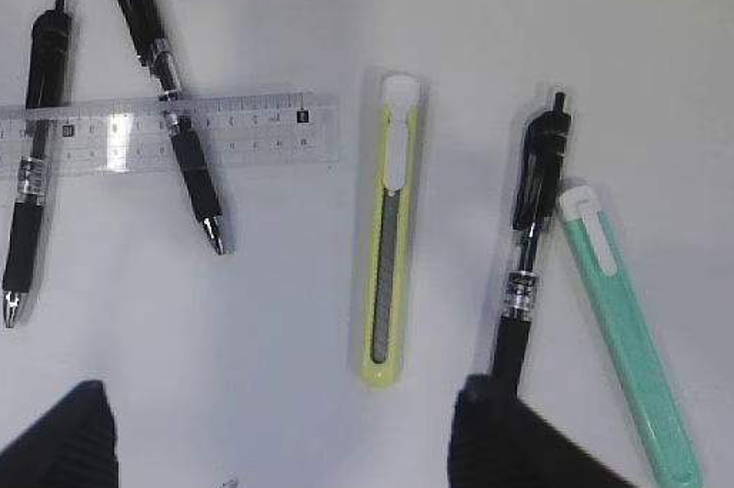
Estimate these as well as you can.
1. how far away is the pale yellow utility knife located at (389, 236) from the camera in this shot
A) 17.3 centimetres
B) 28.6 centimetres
B)
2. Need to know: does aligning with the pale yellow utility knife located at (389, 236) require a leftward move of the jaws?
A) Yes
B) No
B)
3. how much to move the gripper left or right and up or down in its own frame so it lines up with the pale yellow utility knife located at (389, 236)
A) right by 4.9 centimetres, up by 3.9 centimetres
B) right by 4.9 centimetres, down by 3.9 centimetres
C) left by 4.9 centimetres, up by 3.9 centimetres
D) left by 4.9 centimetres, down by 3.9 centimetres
B)
